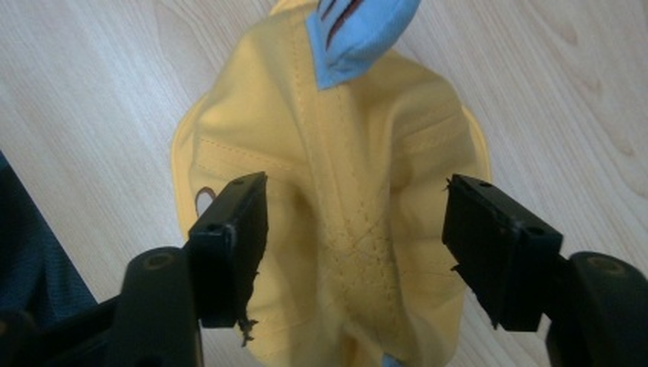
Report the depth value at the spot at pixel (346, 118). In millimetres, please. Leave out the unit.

85

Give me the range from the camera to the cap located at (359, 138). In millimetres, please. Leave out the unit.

86

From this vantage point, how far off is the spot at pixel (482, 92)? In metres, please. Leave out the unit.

0.215

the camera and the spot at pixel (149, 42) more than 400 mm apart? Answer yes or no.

no

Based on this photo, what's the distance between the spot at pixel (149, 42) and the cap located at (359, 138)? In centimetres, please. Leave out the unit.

18.1

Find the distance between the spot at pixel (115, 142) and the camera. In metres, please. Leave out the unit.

0.205

